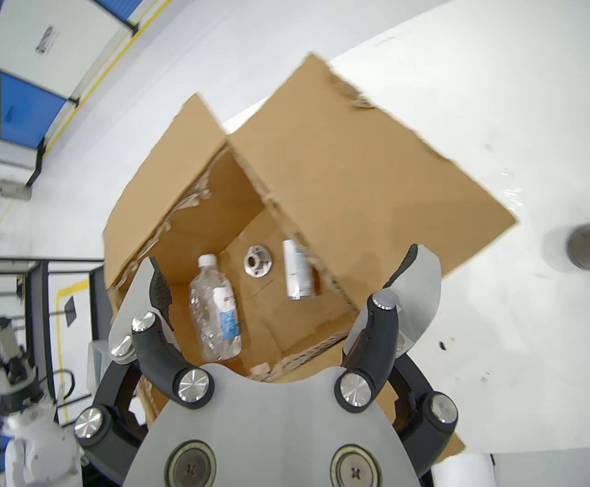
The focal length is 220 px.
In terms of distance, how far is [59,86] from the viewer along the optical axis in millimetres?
2525

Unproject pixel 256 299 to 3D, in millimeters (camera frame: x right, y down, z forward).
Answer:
(-37, 106, 389)

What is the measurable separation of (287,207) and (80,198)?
3.061m

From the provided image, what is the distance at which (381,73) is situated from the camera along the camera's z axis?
0.322 metres

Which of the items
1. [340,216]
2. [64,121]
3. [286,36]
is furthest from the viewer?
[64,121]

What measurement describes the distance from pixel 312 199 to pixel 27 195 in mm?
4985

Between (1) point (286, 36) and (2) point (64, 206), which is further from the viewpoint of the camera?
(2) point (64, 206)

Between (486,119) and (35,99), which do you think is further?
(35,99)

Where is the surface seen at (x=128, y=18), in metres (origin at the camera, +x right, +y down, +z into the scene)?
(-1.447, -2.216, 2.026)

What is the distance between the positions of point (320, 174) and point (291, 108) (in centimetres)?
8.1

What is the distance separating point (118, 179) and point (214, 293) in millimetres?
2258

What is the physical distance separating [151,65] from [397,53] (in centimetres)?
239.6

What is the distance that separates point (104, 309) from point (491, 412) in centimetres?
165.5

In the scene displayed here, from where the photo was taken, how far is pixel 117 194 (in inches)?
79.08

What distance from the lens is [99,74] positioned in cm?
245.8

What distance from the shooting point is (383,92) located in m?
0.319

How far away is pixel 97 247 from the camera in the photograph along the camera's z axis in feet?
6.863

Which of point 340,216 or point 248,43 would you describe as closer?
point 340,216

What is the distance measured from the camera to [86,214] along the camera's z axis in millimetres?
2271

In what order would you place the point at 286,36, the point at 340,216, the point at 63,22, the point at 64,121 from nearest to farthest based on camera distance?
the point at 340,216
the point at 286,36
the point at 63,22
the point at 64,121

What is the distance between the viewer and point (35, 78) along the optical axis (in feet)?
7.710

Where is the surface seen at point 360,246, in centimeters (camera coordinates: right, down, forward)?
(7.1, 0.6, 18.5)

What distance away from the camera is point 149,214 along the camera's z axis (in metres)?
0.311
